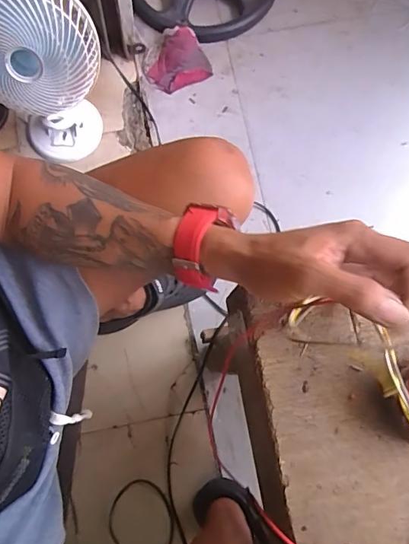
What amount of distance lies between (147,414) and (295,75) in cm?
94.6

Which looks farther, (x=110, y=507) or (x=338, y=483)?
(x=110, y=507)

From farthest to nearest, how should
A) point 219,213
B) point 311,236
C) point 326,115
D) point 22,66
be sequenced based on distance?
1. point 326,115
2. point 22,66
3. point 219,213
4. point 311,236

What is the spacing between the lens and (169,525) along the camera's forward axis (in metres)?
0.789

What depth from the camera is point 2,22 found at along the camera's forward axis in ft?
2.165

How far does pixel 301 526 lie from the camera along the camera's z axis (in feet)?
1.164

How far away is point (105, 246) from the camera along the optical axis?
1.225ft

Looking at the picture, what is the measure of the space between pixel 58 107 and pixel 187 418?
2.021 ft

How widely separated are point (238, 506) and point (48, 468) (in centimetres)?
40.3

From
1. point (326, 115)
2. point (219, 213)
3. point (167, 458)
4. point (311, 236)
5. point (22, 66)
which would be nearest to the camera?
point (311, 236)

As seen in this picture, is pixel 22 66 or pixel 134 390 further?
pixel 134 390

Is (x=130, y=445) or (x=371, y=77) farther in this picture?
(x=371, y=77)

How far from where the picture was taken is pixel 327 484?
36.4 centimetres

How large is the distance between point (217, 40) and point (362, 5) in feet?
1.282

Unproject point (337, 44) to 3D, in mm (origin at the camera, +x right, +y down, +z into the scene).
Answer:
(350, -605, 1226)

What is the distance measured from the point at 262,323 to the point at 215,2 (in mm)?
1185

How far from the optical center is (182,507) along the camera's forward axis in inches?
30.89

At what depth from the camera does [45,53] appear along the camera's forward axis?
691mm

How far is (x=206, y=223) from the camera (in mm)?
352

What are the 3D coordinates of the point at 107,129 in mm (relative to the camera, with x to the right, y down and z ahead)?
(-222, -322, 1005)

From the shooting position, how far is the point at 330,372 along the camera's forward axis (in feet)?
1.262

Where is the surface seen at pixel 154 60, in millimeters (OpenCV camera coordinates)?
(-133, -561, 1191)

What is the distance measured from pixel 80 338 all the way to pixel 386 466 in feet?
1.132
